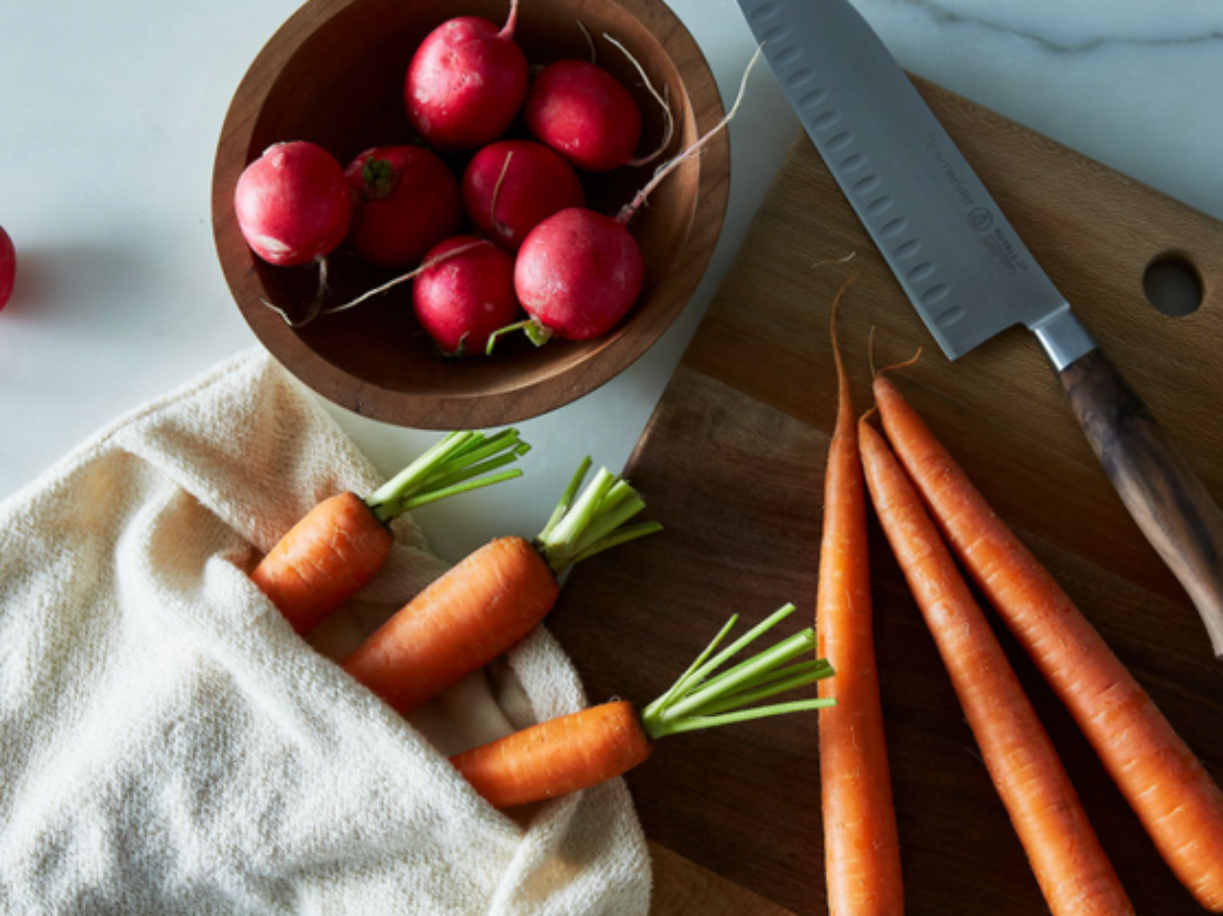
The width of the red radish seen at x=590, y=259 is 0.04 m.
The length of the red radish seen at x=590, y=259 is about 0.13 m.
